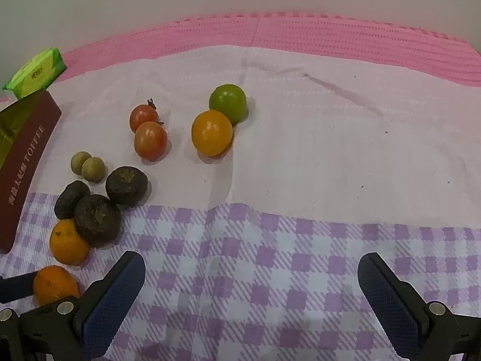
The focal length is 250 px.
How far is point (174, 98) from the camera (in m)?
0.274
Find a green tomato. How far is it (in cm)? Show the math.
Location: (228, 99)
Endpoints: (214, 90), (246, 112)
Apparent size = sqrt((246 - 214)^2 + (112 - 90)^2) = 39 px
Physical size: about 3.6 cm
Depth = focal length * physical size / apparent size = 250 * 3.6 / 39 = 23.1 cm
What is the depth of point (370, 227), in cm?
17.2
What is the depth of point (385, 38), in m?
0.331
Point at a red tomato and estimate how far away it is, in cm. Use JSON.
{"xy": [150, 140], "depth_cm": 20.8}
